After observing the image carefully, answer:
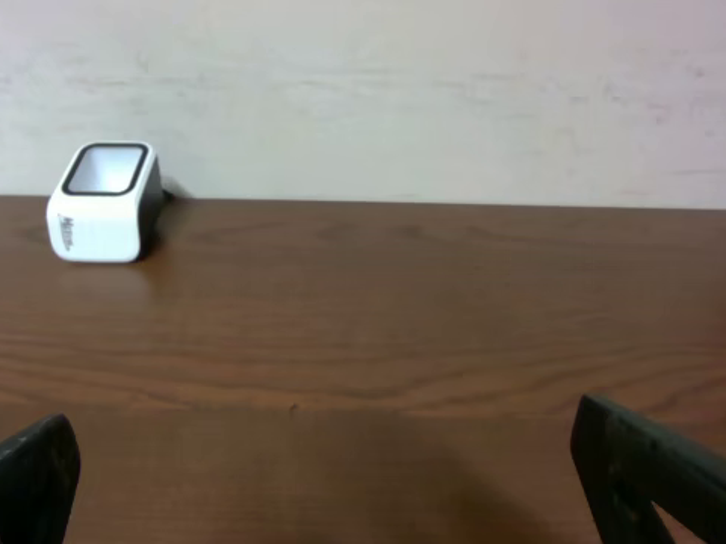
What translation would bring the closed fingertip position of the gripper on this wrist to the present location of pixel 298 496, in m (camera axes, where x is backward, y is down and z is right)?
(-0.171, 0.088, -0.025)

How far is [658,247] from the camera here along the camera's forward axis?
0.558 m

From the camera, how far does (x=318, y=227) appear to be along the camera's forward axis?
0.551 m

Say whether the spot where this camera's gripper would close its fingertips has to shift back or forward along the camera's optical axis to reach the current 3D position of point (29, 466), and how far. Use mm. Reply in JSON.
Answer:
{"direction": "back", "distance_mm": 24}

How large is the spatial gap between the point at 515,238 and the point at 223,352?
13.68 inches

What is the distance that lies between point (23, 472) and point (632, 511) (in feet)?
0.327

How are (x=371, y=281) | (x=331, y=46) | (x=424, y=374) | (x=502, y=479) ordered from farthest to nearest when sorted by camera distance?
(x=331, y=46), (x=371, y=281), (x=424, y=374), (x=502, y=479)

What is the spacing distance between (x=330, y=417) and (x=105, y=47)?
0.460 m

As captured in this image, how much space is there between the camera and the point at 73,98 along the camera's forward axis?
52.3 centimetres

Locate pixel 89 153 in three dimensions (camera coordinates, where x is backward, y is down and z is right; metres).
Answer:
(-0.471, -0.121, -0.277)

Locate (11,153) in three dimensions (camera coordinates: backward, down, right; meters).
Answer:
(-0.549, -0.144, -0.425)

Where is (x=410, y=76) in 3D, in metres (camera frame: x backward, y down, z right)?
(-0.537, -0.212, 0.050)

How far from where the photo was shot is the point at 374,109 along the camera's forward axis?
0.553 metres

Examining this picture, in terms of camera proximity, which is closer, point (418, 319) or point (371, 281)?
point (418, 319)

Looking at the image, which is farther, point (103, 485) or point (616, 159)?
point (616, 159)

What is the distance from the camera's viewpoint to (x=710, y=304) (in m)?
0.465

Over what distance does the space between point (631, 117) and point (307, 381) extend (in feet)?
1.577

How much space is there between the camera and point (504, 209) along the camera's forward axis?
0.620 m

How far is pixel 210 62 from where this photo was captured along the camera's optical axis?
515 mm

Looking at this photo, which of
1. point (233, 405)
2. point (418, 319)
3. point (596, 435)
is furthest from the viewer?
point (418, 319)

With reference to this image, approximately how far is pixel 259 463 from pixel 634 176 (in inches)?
21.74

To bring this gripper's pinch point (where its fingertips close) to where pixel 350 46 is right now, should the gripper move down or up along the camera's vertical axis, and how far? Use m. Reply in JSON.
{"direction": "up", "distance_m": 0.273}

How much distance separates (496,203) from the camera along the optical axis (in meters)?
0.621

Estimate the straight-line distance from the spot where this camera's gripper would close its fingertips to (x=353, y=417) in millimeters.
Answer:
230

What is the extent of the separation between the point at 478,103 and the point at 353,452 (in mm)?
417

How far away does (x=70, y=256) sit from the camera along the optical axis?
44.6 centimetres

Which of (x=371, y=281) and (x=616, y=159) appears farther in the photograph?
(x=616, y=159)
